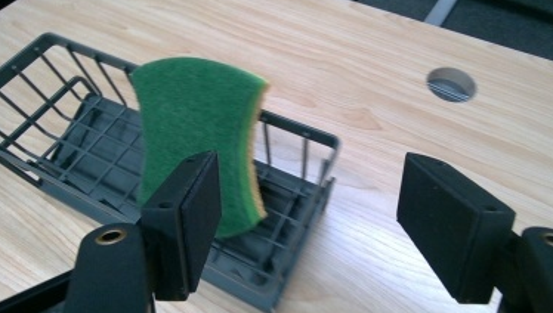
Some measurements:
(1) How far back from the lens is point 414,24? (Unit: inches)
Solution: approx. 15.0 in
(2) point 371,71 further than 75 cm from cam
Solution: no
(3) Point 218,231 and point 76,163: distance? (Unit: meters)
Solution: approx. 0.137 m
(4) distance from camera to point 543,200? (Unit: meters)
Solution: approx. 0.259 m
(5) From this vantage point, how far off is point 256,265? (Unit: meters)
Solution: approx. 0.229 m
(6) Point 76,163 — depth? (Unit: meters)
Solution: approx. 0.243 m
